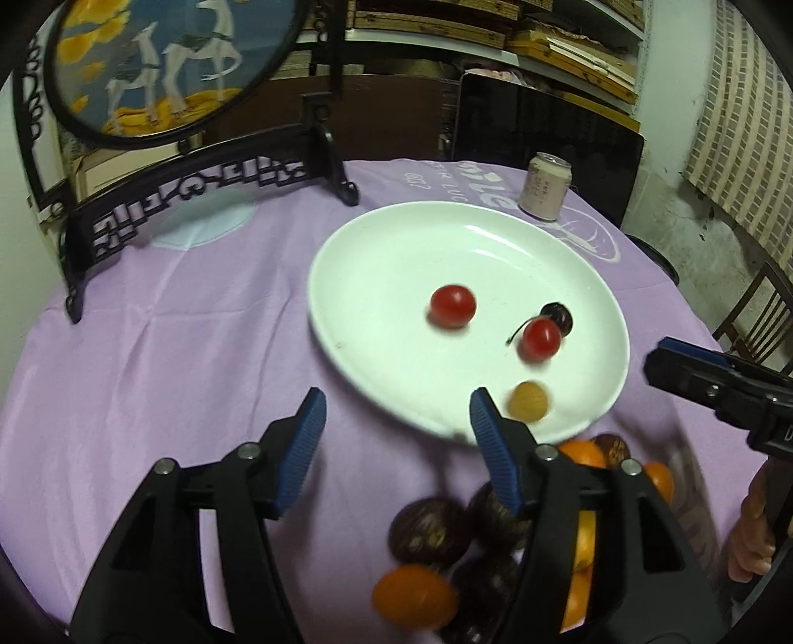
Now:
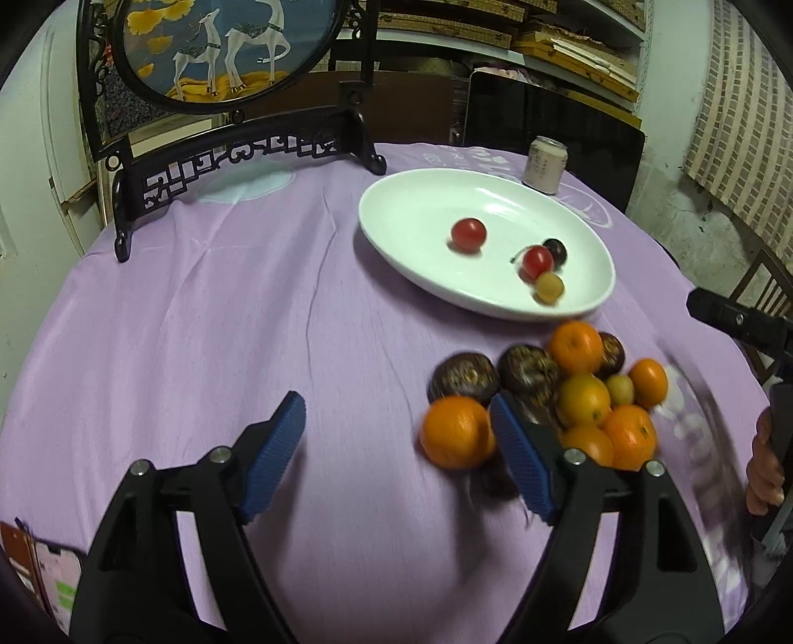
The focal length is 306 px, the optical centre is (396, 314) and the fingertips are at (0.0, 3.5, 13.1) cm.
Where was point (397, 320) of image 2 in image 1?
[354, 439]
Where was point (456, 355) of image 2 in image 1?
[422, 501]
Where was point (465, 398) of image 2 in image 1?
[426, 568]
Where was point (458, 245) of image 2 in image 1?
[439, 321]
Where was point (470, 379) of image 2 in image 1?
[435, 539]
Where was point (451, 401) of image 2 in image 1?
[410, 575]
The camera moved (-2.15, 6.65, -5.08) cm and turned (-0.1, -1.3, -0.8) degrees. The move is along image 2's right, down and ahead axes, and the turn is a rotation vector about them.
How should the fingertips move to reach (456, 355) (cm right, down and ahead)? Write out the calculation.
Match in image 1: (422, 501)
Lens distortion: too large to triangulate
Depth by eye ≈ 17.3 cm
Right of the camera = (x − centre x) × depth ÷ focal length = (456 − 396) × 17.3 ÷ 306 = 3.4 cm
Down from the camera = (y − centre y) × depth ÷ focal length = (355 − 314) × 17.3 ÷ 306 = 2.3 cm
From the fingertips = (right, down, depth) − fingertips = (3.4, 2.3, 17.3) − (0.0, 3.5, 13.1) = (3.4, -1.2, 4.2) cm
Is that point where the fingertips would close? no
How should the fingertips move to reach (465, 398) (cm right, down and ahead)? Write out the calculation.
Match in image 1: (426, 568)
Lens distortion: too large to triangulate
Depth by eye ≈ 14.2 cm
Right of the camera ≈ 3.3 cm
Down from the camera ≈ 4.1 cm
From the fingertips = (right, down, depth) − fingertips = (3.3, 4.1, 14.2) − (0.0, 3.5, 13.1) = (3.3, 0.6, 1.1) cm
Is that point where the fingertips would close? maybe
